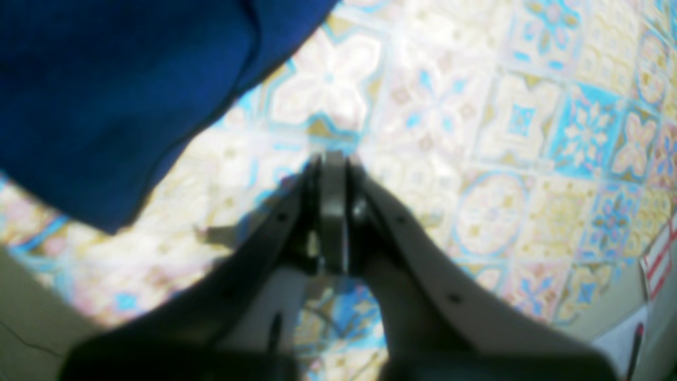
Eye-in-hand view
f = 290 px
**Can you tell how far the spot at (x=440, y=266) is from the camera? Tell me briefly.**
It's 0.065 m away.

**What is the true 3D distance from the T-shirt at (x=116, y=95) to the spot at (x=659, y=103)? Tell me briefly.**
The distance is about 0.502 m.

**The spot at (x=659, y=103): how much farther than the spot at (x=79, y=274)? Tell me briefly.**
0.136 m farther.

**Find the distance between the T-shirt at (x=116, y=95) and the camera. Tell me briefly.**
It's 0.155 m away.

**Is the spot at (x=640, y=268) further away from the camera than the spot at (x=42, y=52)? (Y/N)**
Y.

**What's the 3D distance the spot at (x=42, y=52) to the spot at (x=100, y=161)? Tell me briefly.**
That's roughly 0.059 m.

**How far is the spot at (x=573, y=24) from where the picture was taken? Tell me briefly.**
About 0.250 m.

**The spot at (x=100, y=161) closer than 0.4 m to the lens? (Y/N)**
Y.

